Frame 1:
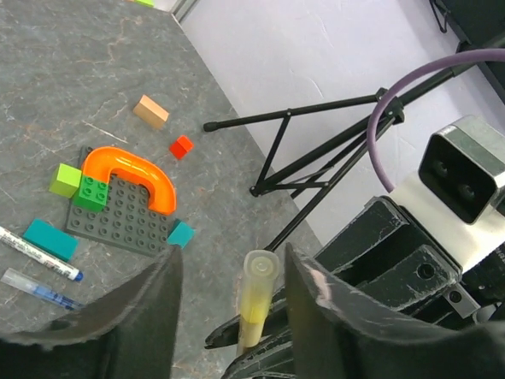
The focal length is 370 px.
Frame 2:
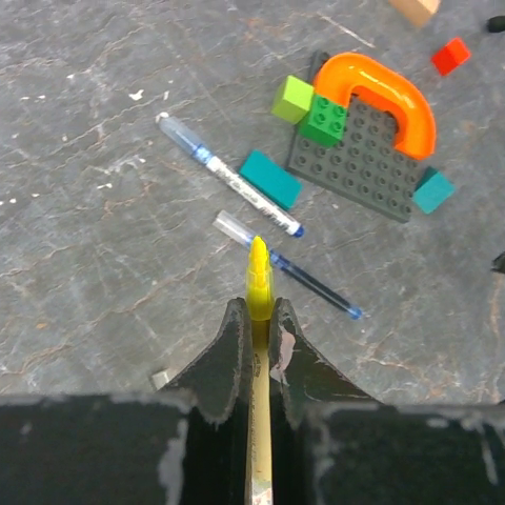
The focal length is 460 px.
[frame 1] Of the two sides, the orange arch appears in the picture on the left.
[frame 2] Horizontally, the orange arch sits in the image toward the right.
